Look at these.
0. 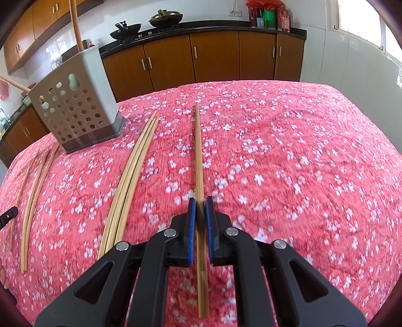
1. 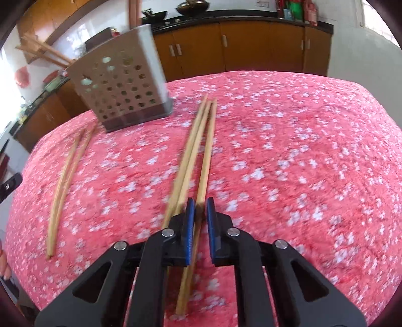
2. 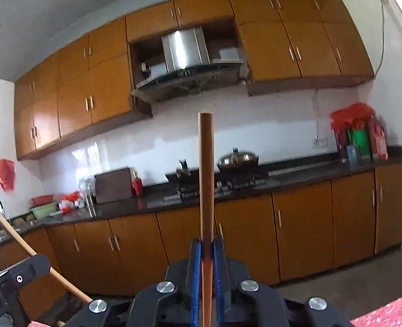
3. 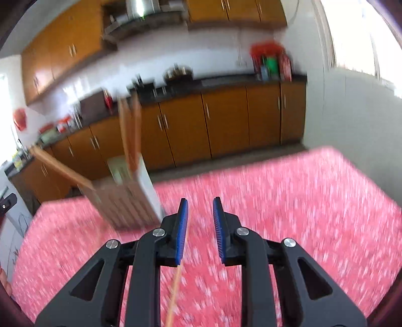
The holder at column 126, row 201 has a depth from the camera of 25.2 cm.
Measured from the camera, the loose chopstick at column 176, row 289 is 18.6 cm away.
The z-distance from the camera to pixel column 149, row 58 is 148.3 cm.
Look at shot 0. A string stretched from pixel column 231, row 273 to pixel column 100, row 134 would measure 25.0 cm.
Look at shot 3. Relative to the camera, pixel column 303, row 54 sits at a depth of 109.3 cm.
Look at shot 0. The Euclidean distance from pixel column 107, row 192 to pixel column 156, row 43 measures 130.2 cm.
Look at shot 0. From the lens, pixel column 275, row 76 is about 129.1 cm away.
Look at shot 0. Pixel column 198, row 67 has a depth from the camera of 117.6 cm.
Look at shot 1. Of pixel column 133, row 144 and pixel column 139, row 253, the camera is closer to pixel column 139, row 253.
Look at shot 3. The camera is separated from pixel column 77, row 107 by 152.8 cm.
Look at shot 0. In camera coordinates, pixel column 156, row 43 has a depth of 93.9 cm.
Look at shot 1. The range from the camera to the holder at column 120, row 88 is 18.2 cm.
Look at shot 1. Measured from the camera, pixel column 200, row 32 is 91.9 cm away.
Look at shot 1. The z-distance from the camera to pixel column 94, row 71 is 14.8 cm.
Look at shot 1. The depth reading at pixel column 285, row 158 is 14.7 cm.
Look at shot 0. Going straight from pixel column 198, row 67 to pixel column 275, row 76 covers 80.3 cm.
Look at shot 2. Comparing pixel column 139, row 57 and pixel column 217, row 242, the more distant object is pixel column 139, row 57.
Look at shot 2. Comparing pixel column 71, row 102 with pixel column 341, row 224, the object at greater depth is pixel column 71, row 102.
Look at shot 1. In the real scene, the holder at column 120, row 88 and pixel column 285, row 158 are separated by 23.1 cm, point to point.
